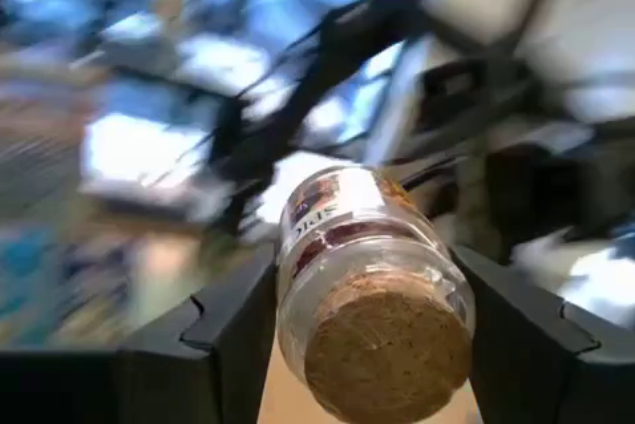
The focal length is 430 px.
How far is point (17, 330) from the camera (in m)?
0.40
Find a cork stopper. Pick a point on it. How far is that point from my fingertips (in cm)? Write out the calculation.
Where the fingertips would meet: pixel (361, 264), depth ≈ 11.0 cm
Cork stopper: pixel (373, 294), depth ≈ 7.6 cm
Ahead = object depth - fingertip depth = 7.6 - 11.0 = -3.4 cm
Right of the fingertips ≈ -0.1 cm
Down from the fingertips ≈ -0.1 cm
Distance = sqrt(ahead^2 + right^2 + down^2) = sqrt((-3.4)^2 + (-0.1)^2 + (-0.1)^2) = 3.4 cm
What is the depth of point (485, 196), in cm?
30.2
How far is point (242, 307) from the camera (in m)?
0.07
